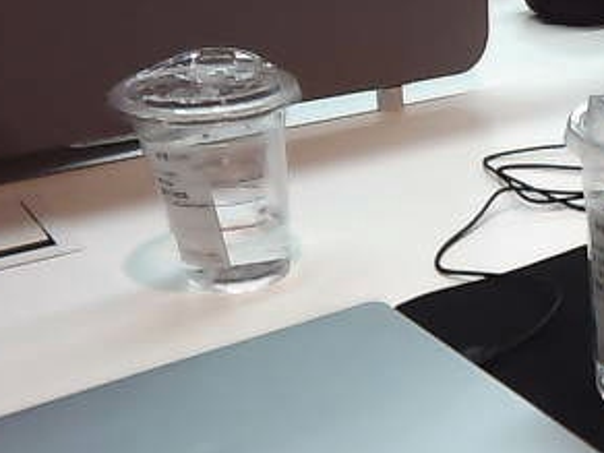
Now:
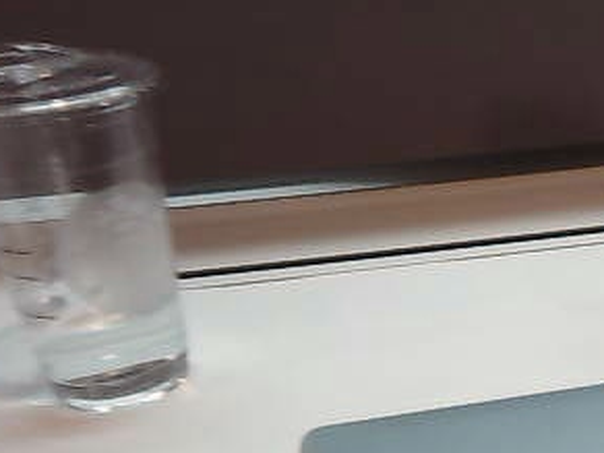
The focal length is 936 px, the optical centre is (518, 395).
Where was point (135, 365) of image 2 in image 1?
out of view
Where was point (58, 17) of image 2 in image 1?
out of view
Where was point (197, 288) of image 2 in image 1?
out of view
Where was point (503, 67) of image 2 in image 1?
out of view
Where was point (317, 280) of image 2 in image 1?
out of view
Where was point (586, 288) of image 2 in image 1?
out of view
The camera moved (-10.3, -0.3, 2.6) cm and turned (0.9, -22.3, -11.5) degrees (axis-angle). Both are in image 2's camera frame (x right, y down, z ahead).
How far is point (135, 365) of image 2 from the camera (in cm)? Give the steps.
In image 1: out of view, so can't triangulate
Depth by eye ≈ 44.3 cm
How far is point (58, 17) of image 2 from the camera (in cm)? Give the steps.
In image 1: out of view, so can't triangulate
Depth by eye ≈ 60.6 cm
